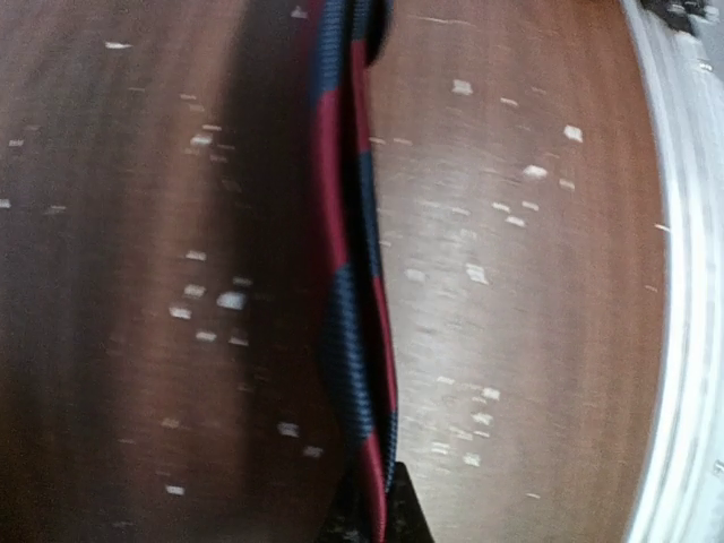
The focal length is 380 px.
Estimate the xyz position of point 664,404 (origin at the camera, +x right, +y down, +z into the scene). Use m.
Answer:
(0.142, 0.059, 0.141)

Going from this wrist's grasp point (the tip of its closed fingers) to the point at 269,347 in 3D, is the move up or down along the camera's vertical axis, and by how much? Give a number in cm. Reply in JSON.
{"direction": "up", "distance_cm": 3.5}

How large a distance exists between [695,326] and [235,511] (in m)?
0.222

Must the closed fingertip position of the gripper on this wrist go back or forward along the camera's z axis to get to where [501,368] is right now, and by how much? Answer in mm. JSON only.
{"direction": "forward", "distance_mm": 26}

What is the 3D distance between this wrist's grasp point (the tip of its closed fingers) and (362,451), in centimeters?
1.3

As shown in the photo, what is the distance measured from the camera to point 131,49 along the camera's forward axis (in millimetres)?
96

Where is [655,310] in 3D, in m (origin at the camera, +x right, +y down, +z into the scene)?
(0.130, 0.013, 0.141)

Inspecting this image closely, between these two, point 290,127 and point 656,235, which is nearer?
point 290,127

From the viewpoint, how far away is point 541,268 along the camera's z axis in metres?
0.125

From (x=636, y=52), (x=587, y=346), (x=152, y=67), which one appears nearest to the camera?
(x=152, y=67)

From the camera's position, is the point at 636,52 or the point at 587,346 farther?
the point at 636,52

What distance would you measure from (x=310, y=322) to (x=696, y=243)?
20.1 cm

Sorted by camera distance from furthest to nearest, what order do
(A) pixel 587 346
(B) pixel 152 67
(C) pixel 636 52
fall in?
(C) pixel 636 52
(A) pixel 587 346
(B) pixel 152 67

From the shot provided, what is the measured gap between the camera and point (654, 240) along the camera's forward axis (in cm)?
14.3

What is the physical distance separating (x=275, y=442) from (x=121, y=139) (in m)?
0.103

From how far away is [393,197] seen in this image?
114 mm

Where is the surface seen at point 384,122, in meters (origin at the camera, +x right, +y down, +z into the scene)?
(0.004, -0.051, 0.115)

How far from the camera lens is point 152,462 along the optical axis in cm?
9.1

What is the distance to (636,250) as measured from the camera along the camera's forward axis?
0.457 feet

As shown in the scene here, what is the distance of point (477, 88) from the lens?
0.408 ft

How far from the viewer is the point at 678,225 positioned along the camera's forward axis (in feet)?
0.492

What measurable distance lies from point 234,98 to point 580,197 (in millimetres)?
130

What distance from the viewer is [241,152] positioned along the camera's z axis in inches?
4.08

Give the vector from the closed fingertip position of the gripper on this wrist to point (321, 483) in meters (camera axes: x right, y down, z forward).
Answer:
(-0.016, 0.007, 0.010)

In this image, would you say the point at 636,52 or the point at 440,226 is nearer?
the point at 440,226

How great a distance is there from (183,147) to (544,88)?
138 millimetres
